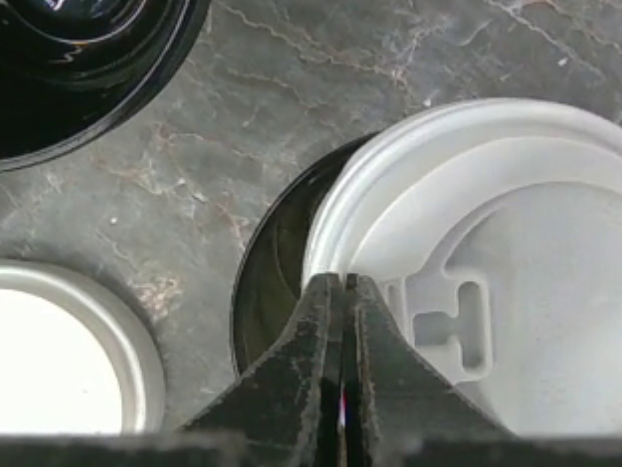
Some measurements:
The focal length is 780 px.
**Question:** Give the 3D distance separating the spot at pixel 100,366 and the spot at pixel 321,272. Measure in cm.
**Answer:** About 11.5 centimetres.

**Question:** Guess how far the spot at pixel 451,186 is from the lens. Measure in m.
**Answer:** The spot at pixel 451,186 sits about 0.146 metres away.

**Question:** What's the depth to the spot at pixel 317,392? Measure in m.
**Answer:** Approximately 0.092 metres.

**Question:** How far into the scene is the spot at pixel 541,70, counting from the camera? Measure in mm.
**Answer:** About 257 millimetres from the camera.

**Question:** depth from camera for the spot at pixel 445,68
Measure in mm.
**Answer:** Estimated at 254 millimetres.

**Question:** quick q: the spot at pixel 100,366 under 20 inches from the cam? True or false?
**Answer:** True.

